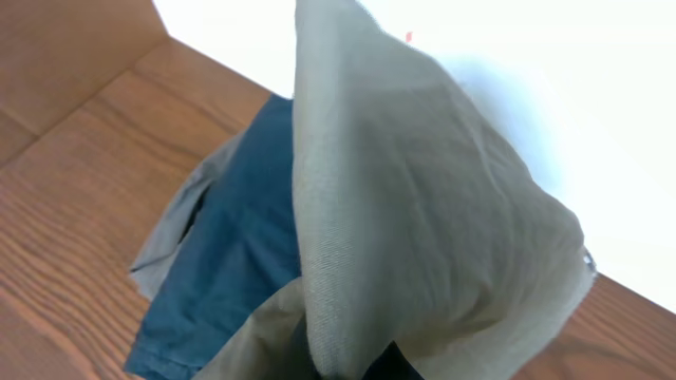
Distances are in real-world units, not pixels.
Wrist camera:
The straight-line distance between the spot at pixel (x=209, y=45) and the spot at pixel (x=173, y=322) is 13.5 inches.
The front-to-back separation from the spot at pixel (x=173, y=322) back to the spot at pixel (x=34, y=317) is 2.2 inches.
Measured from the camera, the spot at pixel (x=130, y=197) is 15.1 inches away.
The scene depth at the spot at pixel (x=209, y=45) is 17.5 inches.
Seen from the camera, of the spot at pixel (x=219, y=298) and the spot at pixel (x=86, y=203) the further one is the spot at pixel (x=86, y=203).
The depth of the spot at pixel (x=94, y=228) is 14.4 inches.
